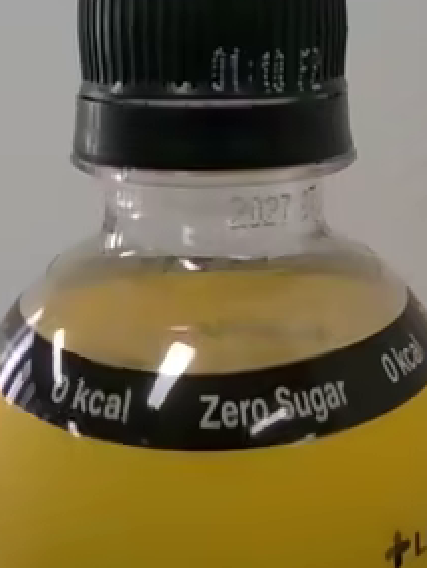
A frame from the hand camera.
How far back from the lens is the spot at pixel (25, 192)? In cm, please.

27.1 centimeters

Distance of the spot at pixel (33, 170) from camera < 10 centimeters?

no

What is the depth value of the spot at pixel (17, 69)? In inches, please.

10.1 inches

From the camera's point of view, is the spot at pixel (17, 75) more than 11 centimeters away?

yes

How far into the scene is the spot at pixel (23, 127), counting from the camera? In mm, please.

263 millimeters

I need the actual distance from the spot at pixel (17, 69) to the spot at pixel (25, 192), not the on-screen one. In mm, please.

42 millimeters

